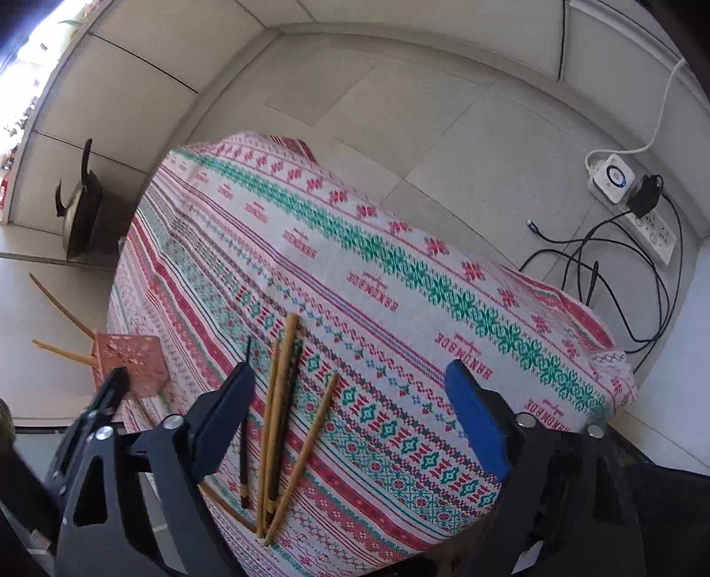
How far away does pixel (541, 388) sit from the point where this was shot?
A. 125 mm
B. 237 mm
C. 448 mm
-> A. 125 mm
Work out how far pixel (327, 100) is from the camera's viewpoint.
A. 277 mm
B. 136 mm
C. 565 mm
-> C. 565 mm
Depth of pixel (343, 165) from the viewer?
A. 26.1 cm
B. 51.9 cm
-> B. 51.9 cm
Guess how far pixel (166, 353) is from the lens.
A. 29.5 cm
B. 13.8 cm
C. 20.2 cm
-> A. 29.5 cm
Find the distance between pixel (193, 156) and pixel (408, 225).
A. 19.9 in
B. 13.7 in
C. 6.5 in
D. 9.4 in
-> B. 13.7 in
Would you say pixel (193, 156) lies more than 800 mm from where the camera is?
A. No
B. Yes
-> A. No
